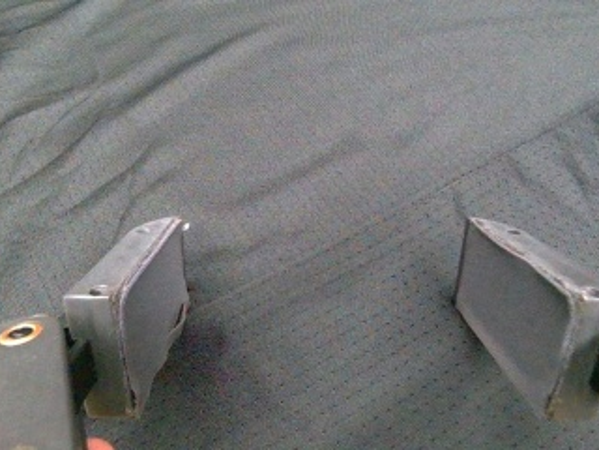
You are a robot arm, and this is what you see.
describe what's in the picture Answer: Two worn grey gripper jaws are open over a wrinkled dark fabric with a diagonal seam and small perforations, and nothing is held between them.
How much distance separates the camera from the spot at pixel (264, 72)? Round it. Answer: 7 inches or so.
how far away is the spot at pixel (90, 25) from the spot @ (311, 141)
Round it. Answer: It's about 5 inches.
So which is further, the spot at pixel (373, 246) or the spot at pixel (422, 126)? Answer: The spot at pixel (422, 126) is further.
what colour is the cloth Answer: Dark greenish grey
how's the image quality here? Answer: Grainy and a bit soft
